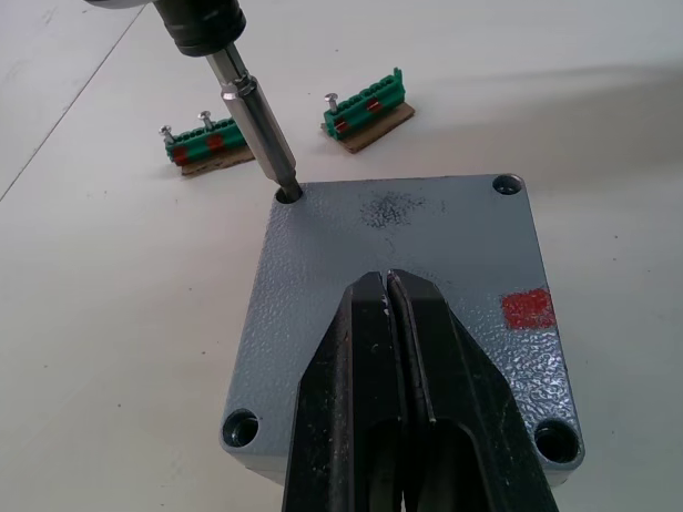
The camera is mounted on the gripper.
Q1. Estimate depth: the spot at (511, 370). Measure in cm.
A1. It's about 9.0 cm away.

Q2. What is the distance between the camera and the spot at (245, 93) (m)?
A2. Close to 0.097 m.

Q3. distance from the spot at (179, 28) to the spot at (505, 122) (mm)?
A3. Roughly 181 mm in a straight line.

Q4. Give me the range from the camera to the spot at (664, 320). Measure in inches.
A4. The depth is 5.8 in.

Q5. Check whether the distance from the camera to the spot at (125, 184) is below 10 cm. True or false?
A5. False

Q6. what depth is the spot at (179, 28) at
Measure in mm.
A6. About 82 mm.

